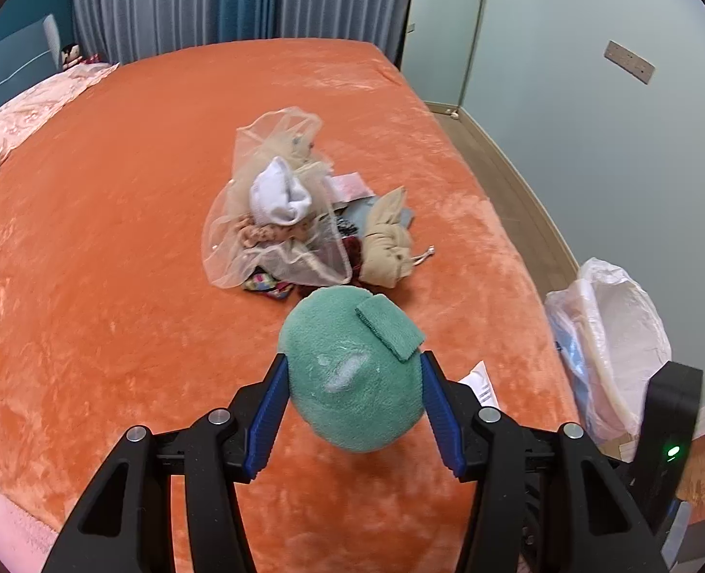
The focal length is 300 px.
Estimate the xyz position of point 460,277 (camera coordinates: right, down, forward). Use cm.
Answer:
(11.8, -0.9, 31.1)

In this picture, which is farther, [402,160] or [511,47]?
[511,47]

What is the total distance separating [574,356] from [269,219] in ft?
1.112

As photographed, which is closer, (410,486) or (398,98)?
(410,486)

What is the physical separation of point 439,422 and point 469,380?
18.0 centimetres

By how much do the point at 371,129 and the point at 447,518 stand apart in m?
0.561

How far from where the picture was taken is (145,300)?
0.819ft

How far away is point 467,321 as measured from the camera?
0.916 ft

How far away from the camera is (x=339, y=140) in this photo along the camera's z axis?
449 mm

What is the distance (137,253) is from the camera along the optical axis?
0.280 metres

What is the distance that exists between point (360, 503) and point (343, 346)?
0.153 m

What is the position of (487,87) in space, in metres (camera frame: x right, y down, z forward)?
(0.859, -1.254, 1.434)

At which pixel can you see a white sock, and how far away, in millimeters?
(274, 208), 234 millimeters

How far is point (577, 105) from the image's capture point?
82.4 cm

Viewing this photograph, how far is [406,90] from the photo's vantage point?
66.2 centimetres

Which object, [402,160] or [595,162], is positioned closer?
[402,160]

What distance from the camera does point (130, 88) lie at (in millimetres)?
640

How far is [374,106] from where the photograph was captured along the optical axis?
55.4cm

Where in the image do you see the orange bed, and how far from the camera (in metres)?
(110, 256), 0.271 metres
